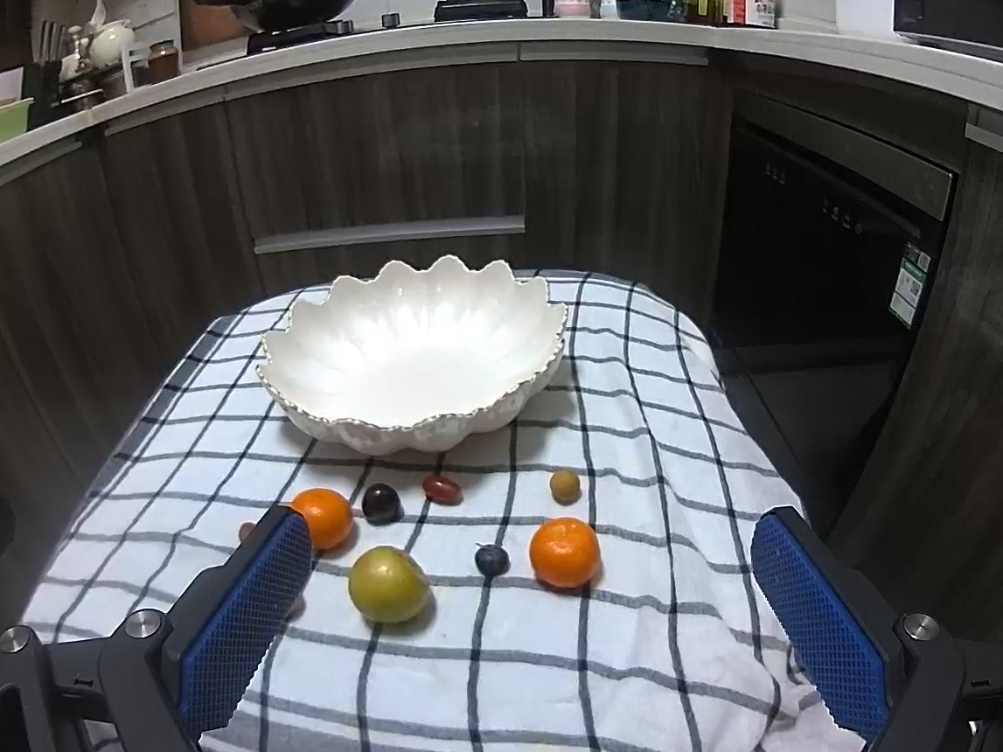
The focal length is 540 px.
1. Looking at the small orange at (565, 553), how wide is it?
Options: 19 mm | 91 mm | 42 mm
42 mm
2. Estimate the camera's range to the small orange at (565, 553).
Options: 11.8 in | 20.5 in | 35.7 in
11.8 in
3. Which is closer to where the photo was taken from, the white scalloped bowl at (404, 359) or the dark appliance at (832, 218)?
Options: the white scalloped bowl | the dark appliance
the white scalloped bowl
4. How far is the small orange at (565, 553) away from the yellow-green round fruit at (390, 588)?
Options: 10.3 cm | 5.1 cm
10.3 cm
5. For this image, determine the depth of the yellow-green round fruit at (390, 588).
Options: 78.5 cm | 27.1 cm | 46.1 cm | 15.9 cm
27.1 cm
